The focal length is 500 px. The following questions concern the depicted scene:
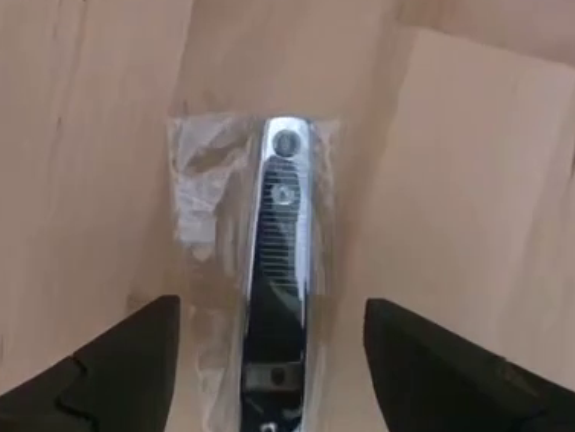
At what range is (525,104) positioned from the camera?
124mm

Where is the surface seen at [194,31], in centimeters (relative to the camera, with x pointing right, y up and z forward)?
(-2.2, 4.3, 11.5)

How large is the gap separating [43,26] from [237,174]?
0.186ft

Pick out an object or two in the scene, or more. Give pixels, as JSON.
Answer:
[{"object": "clear wrapper", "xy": [276, 283]}]

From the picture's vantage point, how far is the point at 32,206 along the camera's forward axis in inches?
4.47

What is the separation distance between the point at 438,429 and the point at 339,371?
0.158 feet

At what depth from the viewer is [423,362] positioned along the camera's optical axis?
8.2 cm

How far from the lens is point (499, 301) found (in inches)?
5.01

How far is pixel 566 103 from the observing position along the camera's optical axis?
12.5 centimetres

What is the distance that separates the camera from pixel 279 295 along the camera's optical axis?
0.375 ft

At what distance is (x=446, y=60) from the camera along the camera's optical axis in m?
0.121

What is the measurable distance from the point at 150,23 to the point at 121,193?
0.040m

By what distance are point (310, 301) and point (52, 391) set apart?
69mm

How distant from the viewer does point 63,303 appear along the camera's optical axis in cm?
11.6

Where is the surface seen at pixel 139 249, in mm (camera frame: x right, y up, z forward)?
(-36, -8, 117)
